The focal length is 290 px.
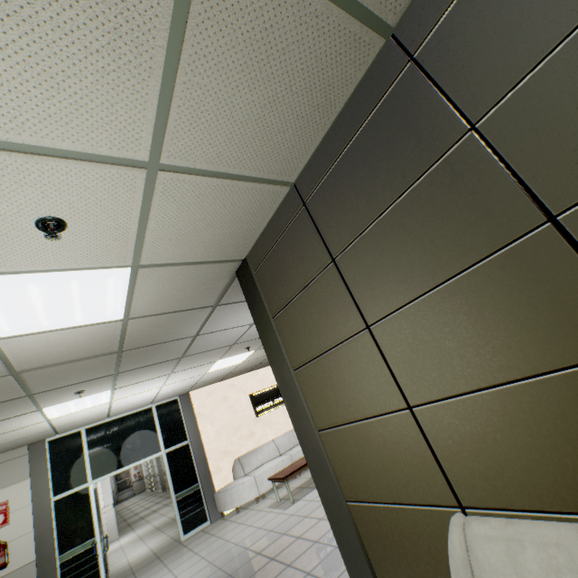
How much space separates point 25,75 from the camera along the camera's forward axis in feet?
3.48

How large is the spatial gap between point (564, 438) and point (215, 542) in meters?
7.13

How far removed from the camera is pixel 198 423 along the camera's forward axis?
8312mm

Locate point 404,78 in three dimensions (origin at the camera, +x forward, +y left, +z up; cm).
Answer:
(145, -58, 106)

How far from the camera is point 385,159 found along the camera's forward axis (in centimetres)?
158

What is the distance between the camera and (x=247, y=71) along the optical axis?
52.9 inches

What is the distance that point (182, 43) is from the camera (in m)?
1.16

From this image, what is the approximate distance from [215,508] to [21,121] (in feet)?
29.5

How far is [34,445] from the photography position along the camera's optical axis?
650 cm

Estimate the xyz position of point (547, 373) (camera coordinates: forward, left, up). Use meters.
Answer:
(1.13, -1.01, -0.33)

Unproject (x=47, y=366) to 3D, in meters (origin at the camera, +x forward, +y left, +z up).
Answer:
(3.29, 2.75, -0.88)

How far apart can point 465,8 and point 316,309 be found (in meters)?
1.71

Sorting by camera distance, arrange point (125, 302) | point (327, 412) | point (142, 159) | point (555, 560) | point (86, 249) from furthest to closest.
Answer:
point (125, 302) > point (327, 412) > point (86, 249) > point (142, 159) > point (555, 560)

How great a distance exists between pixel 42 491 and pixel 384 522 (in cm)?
787

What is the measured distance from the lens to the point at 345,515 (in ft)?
6.91

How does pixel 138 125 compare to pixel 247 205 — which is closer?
pixel 138 125

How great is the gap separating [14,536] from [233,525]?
14.1ft

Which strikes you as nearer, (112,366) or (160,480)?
(112,366)

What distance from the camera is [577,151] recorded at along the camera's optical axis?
3.28ft

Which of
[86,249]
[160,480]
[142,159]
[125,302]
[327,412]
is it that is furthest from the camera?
[160,480]

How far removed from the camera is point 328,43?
4.51 ft

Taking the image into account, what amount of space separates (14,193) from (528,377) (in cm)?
248

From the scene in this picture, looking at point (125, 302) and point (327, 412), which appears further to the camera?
point (125, 302)
